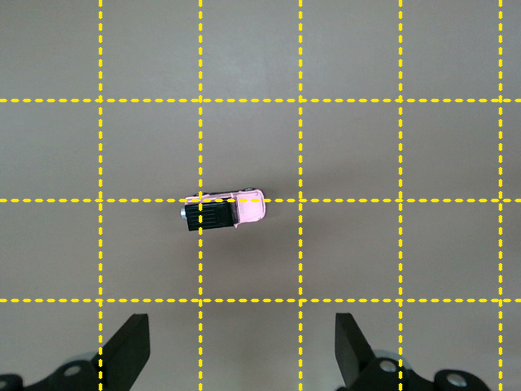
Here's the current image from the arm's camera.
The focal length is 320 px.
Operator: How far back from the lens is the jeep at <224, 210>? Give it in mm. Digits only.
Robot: 480
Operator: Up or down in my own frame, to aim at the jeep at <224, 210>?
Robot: up
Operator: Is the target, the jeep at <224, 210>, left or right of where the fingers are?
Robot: left
